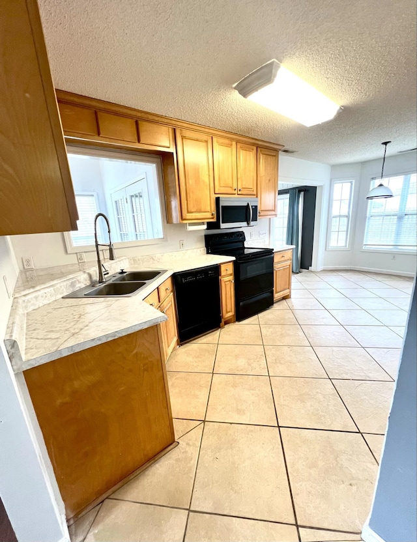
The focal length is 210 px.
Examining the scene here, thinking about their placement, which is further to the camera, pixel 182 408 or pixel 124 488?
pixel 182 408

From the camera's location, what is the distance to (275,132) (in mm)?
2723

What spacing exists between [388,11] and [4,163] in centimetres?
202

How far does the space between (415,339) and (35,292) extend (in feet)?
6.07

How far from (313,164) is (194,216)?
3600 millimetres

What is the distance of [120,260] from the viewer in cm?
225

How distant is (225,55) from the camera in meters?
1.37

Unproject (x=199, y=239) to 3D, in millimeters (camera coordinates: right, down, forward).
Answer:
(-128, -461, 3029)

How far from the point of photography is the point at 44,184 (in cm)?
74

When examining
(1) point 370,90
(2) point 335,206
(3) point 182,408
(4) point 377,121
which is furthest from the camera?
(2) point 335,206

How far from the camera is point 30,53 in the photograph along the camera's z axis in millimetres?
660

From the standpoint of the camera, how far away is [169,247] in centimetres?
277

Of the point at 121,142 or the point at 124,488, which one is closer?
the point at 124,488

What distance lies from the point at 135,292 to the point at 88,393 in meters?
0.72

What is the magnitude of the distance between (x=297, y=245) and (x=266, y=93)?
13.7ft

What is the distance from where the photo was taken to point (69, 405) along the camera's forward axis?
0.90 meters

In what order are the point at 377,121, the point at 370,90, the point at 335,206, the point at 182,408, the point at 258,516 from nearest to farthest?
the point at 258,516 < the point at 182,408 < the point at 370,90 < the point at 377,121 < the point at 335,206

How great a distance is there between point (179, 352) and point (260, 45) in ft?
8.53

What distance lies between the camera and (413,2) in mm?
1081

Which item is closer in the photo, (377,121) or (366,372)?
(366,372)

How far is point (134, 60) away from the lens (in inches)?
54.4

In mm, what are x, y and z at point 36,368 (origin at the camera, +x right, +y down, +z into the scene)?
(-680, 385, 819)

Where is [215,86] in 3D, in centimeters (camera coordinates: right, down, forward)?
(6, -151, 170)
